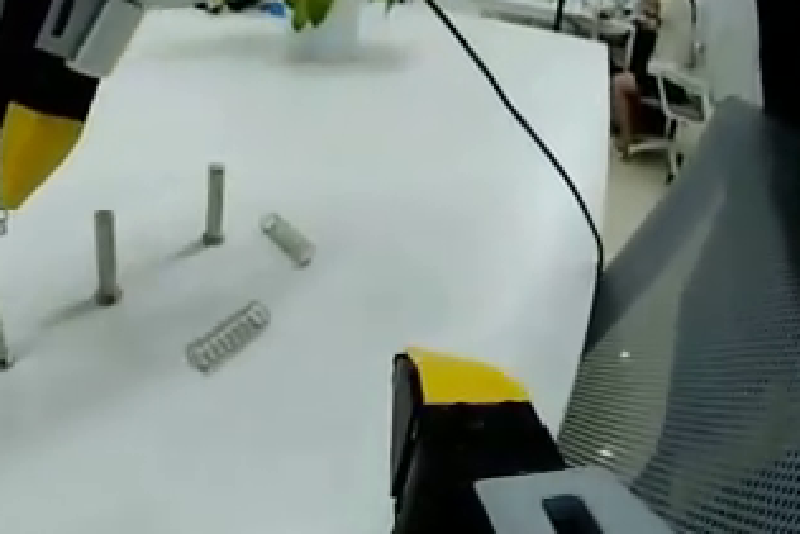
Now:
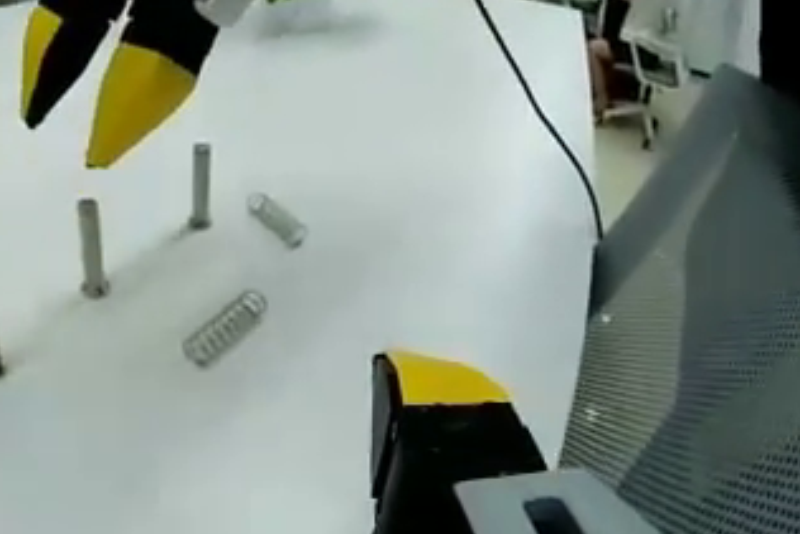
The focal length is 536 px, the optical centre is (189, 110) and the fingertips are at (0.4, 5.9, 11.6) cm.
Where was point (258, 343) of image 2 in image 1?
[260, 352]
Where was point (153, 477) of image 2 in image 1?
[150, 470]
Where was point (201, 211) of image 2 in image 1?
[214, 227]
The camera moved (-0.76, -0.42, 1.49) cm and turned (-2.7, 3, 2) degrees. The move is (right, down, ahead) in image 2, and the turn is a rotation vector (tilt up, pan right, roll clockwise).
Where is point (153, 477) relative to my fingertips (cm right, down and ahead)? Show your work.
In image 1: (150, 470)
Lens distortion: large, but it mostly cancels out here
Corrected for the turn = (150, 470) rotated by (2.7, -3, -2) degrees = (135, 438)
Shift in y = 438 - 477 = -39 px
Pixels from centre = 438 - 110 = 328 px
Depth = (focal length · move down - pixels from centre · move ahead) / shift = (536 · (-0.42) - 328 · 1.49) / (-39) = (-225.12 - 488.72) / (-39) = -713.84 / (-39) = 18.3 cm
Right of the camera ≈ -1.5 cm
Down from the camera ≈ 15.1 cm
From the fingertips = (right, down, depth) - fingertips = (-1.5, 15.1, 18.3) - (0.4, 5.9, 11.6) = (-1.9, 9.2, 6.7) cm
If I closed now, would that point be between the fingertips? no
